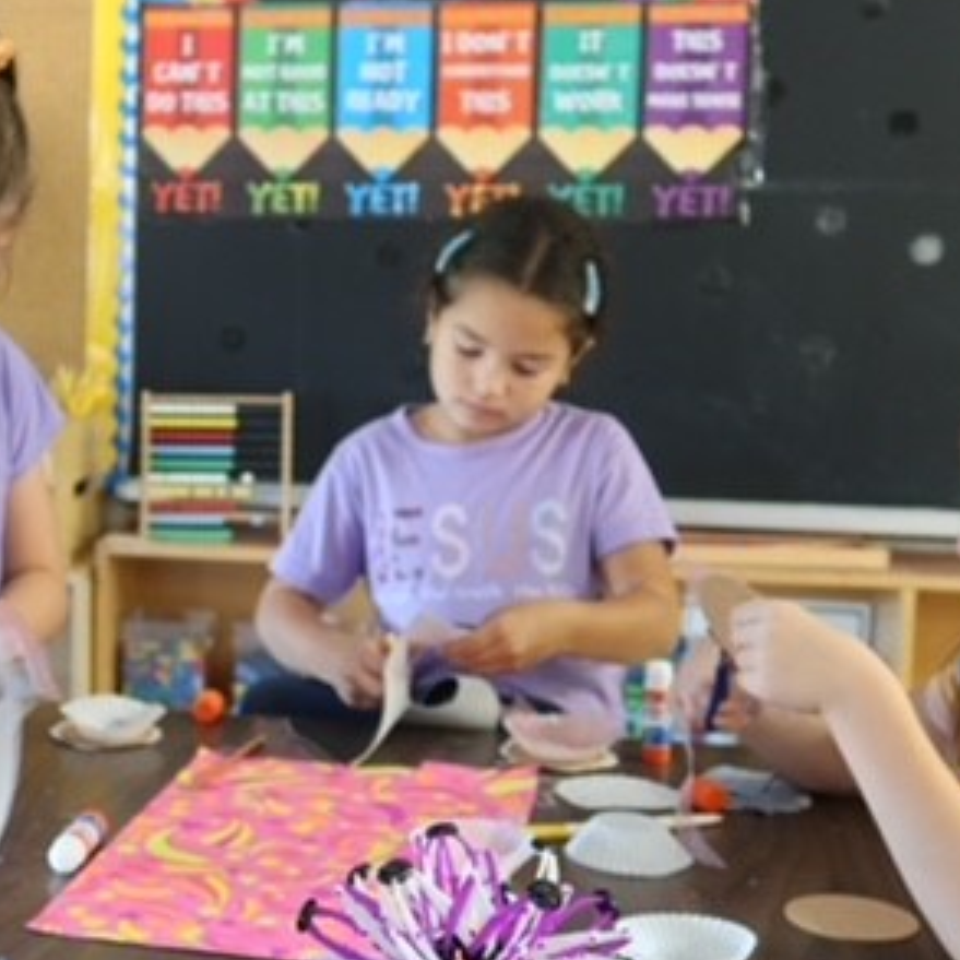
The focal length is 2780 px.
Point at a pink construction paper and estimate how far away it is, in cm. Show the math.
Pixel: (260, 850)
Edge pixels: (31, 922), (529, 771)
Apparent span = sqrt((529 - 31)^2 + (922 - 771)^2) = 520 px
True span: about 31.8 cm
Depth = focal length * true span / apparent span = 2780 * 31.8 / 520 = 170.0 cm
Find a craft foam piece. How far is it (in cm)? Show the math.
Pixel: (850, 919)
Edge pixels: (784, 909), (919, 925)
Apparent span = sqrt((919 - 784)^2 + (925 - 909)^2) = 136 px
True span: about 7.7 cm
Depth = focal length * true span / apparent span = 2780 * 7.7 / 136 = 157.4 cm
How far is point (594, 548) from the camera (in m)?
2.27
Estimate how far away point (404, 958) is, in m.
1.35
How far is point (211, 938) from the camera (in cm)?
153.5
